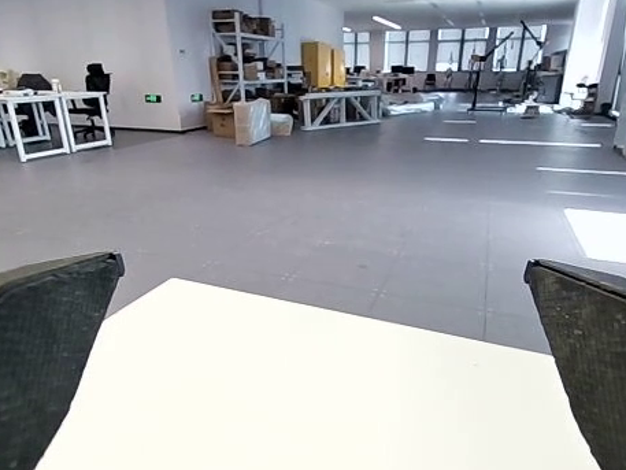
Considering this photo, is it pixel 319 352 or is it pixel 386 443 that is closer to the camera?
pixel 386 443

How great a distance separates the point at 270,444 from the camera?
0.351m

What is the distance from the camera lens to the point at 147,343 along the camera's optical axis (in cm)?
48.4

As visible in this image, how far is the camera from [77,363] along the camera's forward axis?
0.083 metres

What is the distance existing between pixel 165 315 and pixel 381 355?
0.276 meters

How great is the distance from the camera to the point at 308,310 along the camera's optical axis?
53.5 cm

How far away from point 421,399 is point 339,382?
0.080 m

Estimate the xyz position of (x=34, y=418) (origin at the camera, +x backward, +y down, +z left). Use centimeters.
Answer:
(-7.1, 3.0, 4.6)

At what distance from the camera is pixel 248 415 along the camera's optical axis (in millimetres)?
380

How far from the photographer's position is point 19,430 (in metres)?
0.068

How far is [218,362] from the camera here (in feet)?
1.472

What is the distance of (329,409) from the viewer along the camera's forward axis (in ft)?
1.255

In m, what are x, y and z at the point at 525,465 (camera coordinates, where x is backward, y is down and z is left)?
(-0.322, 0.182, -0.168)

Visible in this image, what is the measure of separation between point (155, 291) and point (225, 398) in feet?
0.816

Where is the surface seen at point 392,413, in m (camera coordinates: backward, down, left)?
(-0.376, 0.162, -0.072)

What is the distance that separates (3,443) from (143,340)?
0.460 metres

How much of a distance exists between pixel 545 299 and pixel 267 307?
0.478 m

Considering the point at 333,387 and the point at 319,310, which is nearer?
the point at 333,387

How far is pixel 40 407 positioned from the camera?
0.073 meters

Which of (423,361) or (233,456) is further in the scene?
(423,361)

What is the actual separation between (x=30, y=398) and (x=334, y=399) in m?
0.354
